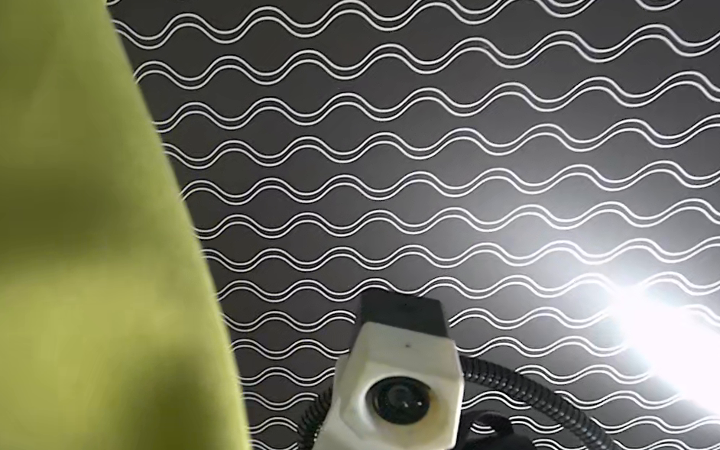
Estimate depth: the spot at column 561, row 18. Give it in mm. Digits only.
521
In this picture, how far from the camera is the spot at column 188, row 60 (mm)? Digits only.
456
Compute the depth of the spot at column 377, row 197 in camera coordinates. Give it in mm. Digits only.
544
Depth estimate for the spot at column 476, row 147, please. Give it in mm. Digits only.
549
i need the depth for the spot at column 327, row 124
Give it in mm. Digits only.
508
